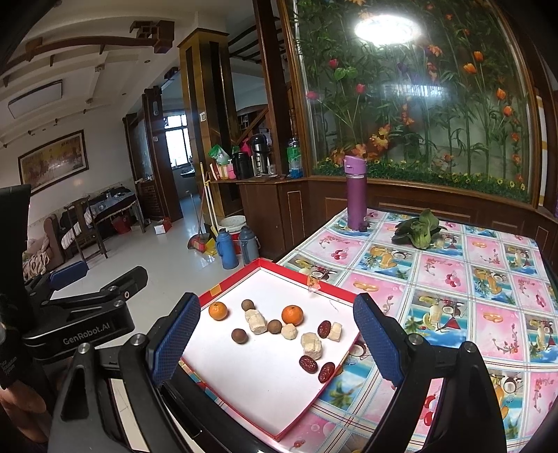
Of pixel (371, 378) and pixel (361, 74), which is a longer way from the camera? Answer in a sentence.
Out of pixel (371, 378) and pixel (361, 74), the one further from the camera is pixel (361, 74).
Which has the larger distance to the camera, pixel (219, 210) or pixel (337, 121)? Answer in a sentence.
Comparing pixel (219, 210) with pixel (337, 121), the object at greater depth is pixel (219, 210).
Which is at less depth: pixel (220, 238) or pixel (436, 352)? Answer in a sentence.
Of pixel (220, 238) and pixel (436, 352), the one in front from the camera's view is pixel (436, 352).
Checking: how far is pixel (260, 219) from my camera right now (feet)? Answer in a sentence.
Pixel (260, 219) has a depth from the camera of 5.8 ft.
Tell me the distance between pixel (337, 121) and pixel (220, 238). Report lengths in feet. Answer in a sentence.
distance from pixel (337, 121) to pixel (220, 238) is roughly 4.2 ft
